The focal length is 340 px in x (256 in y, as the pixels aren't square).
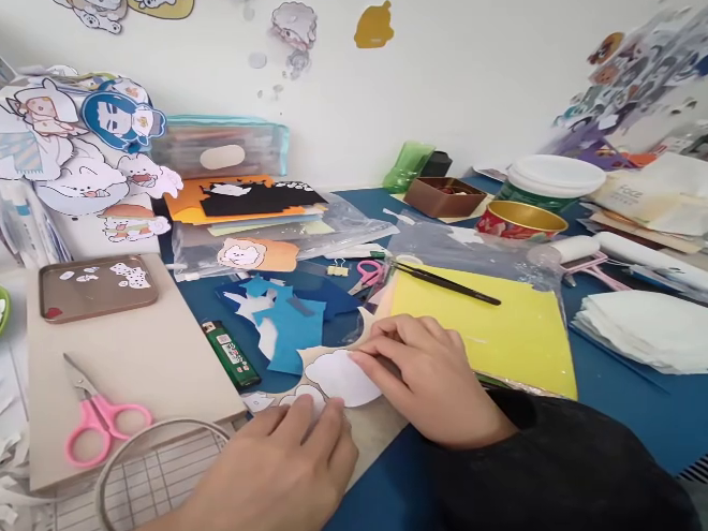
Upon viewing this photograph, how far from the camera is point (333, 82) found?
514 millimetres

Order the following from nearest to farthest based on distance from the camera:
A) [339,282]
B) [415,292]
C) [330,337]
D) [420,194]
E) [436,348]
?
[436,348], [330,337], [415,292], [339,282], [420,194]

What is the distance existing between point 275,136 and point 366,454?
19.49 inches

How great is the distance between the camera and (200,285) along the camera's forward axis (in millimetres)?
348

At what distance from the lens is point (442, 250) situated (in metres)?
0.534

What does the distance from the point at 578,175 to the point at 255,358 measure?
65.6 centimetres

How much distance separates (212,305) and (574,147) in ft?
3.992

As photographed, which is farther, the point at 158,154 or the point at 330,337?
the point at 158,154

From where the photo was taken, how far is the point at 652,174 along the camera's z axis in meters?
0.699

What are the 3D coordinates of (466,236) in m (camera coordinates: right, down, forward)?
(0.156, -0.058, 0.559)

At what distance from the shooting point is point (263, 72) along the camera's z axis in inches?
17.72

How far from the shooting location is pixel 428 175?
77.0 centimetres

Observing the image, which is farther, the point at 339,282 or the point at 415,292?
the point at 339,282

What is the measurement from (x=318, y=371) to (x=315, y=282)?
0.501ft

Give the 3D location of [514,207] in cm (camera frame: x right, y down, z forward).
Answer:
(25.6, -13.0, 65.8)

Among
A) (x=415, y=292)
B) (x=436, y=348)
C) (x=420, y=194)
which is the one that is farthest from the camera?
(x=420, y=194)

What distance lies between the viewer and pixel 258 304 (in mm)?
331

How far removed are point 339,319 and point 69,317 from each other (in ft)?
0.847

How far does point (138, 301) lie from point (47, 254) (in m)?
0.132

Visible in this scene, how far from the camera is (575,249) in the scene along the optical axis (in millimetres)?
591

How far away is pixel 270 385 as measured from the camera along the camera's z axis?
27.3 cm

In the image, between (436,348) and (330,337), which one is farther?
(330,337)

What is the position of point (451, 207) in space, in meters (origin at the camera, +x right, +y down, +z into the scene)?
(0.166, -0.140, 0.675)
